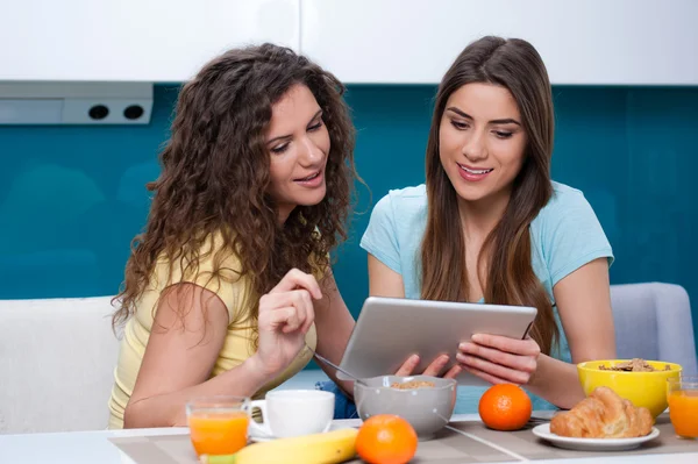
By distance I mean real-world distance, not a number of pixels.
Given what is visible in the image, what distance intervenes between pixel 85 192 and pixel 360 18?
93 centimetres

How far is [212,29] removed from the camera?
239 cm

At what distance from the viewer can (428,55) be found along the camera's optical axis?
250 centimetres

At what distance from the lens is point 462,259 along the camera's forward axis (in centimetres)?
207

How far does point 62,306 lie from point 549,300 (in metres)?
1.05

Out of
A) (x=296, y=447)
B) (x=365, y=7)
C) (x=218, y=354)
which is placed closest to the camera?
(x=296, y=447)

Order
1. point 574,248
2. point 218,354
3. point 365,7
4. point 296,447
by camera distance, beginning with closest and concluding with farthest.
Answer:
1. point 296,447
2. point 218,354
3. point 574,248
4. point 365,7

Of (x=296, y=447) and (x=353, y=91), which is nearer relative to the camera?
(x=296, y=447)

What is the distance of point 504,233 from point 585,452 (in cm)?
83

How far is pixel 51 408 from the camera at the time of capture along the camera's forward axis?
2051 mm

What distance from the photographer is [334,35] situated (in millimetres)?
2451

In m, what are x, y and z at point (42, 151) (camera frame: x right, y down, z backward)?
(-0.86, -0.23, -2.70)

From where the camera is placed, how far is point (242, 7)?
7.90 feet

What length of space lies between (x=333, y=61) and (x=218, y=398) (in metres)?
1.41

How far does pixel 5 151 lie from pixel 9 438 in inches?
57.5

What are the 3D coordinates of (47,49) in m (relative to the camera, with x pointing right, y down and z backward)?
(-0.73, -0.44, -2.34)

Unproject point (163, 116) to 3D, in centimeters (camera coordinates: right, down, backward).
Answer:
(-53, -33, -275)

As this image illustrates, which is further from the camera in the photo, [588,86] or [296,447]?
[588,86]

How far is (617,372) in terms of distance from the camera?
1.39m

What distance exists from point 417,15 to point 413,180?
592 mm

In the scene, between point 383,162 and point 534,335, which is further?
point 383,162

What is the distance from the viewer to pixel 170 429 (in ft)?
4.65

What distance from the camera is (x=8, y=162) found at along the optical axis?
106 inches
